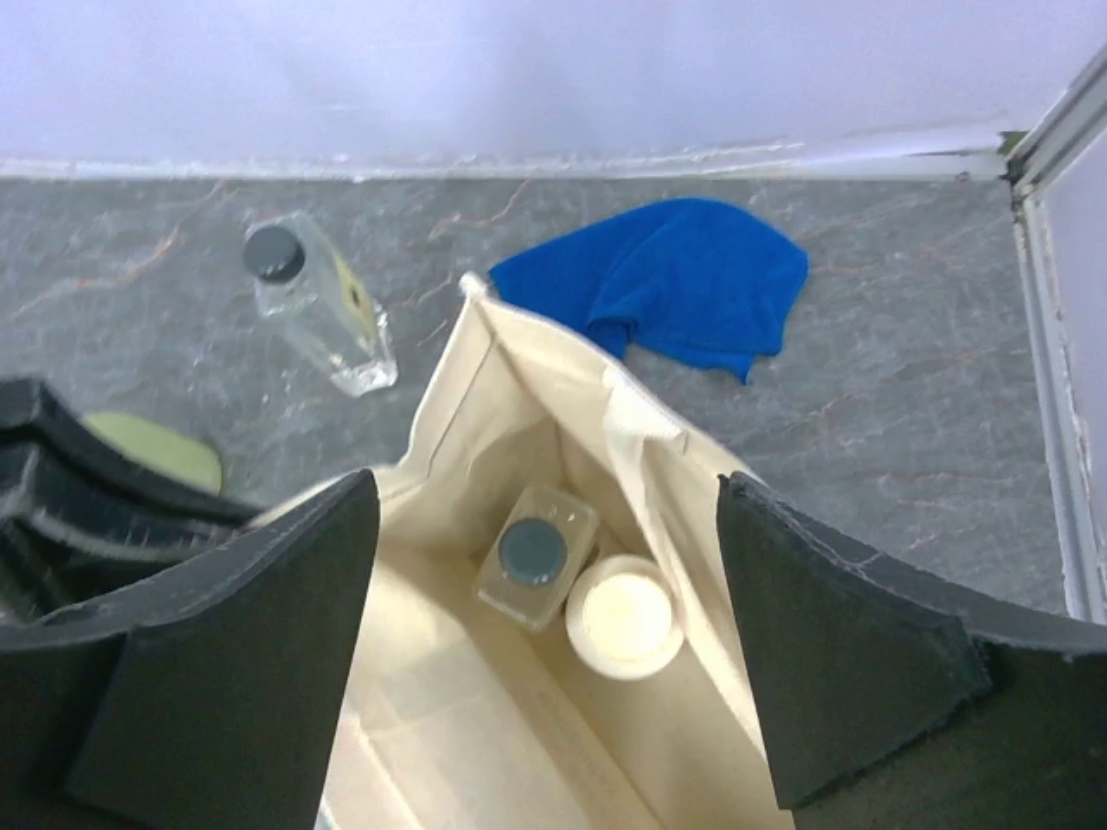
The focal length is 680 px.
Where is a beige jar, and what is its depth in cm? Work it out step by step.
Pixel: (623, 618)
Edges: (601, 561), (640, 678)
Span in pixels = sqrt((640 - 601)**2 + (678 - 561)**2) = 123 px
Actual span ~ 6.4 cm
Depth = focal length * actual span / span in pixels = 680 * 6.4 / 123 = 35.4 cm
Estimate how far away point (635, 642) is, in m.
0.352
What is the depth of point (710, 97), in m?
0.538
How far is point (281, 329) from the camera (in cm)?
44.4
